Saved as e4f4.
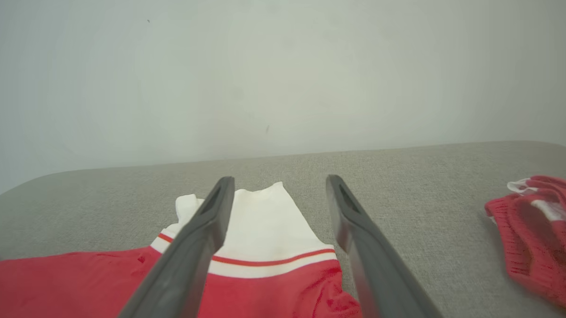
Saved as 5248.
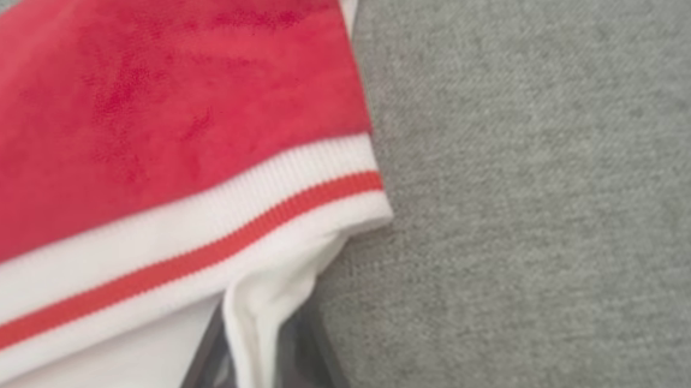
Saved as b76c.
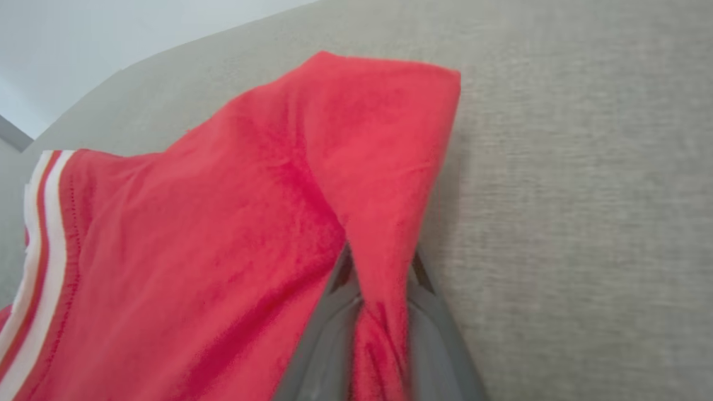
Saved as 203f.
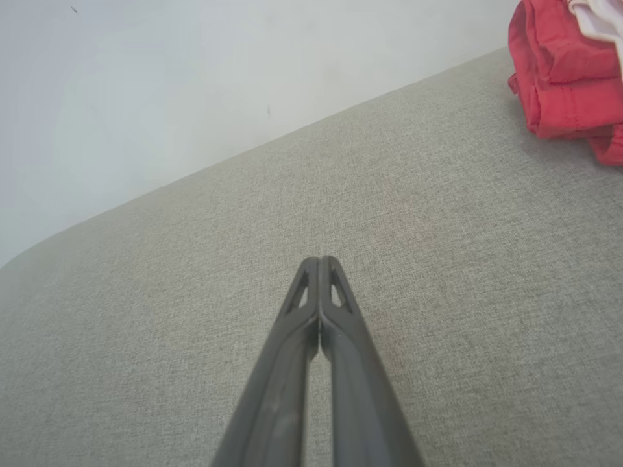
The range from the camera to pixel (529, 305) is 13 centimetres.
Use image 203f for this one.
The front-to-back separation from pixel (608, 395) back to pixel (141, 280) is 17 centimetres.
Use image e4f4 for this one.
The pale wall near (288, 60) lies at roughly 47 centimetres from the camera.
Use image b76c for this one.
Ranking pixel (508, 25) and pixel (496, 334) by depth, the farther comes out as pixel (508, 25).
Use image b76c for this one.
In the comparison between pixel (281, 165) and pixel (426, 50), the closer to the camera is pixel (281, 165).
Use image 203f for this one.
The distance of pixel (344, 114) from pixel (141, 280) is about 29 centimetres.
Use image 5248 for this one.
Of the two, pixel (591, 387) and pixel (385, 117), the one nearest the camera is pixel (591, 387).
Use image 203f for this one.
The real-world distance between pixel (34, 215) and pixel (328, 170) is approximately 75 centimetres.
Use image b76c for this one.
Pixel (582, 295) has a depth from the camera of 8 centimetres.
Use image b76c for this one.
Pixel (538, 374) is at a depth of 8 centimetres.
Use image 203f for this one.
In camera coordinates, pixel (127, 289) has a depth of 27 centimetres.
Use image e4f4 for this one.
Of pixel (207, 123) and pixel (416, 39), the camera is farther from pixel (207, 123).
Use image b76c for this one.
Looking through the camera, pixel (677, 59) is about 11 centimetres away.
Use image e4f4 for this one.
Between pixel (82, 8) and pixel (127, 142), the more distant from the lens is pixel (127, 142).
